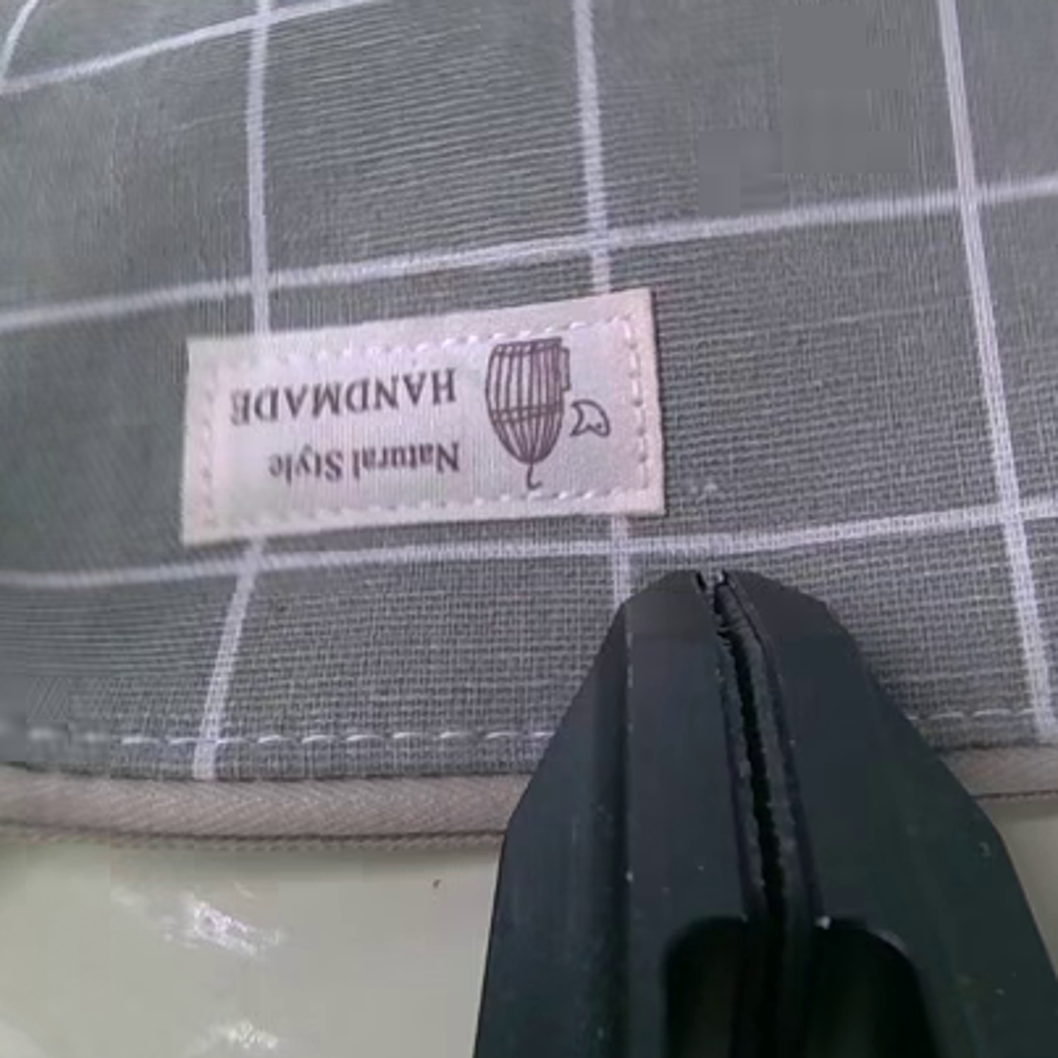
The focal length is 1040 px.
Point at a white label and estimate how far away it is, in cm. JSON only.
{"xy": [426, 413], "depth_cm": 10.9}
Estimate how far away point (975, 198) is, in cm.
10.6
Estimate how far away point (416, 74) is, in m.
0.117
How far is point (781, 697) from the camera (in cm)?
7.3
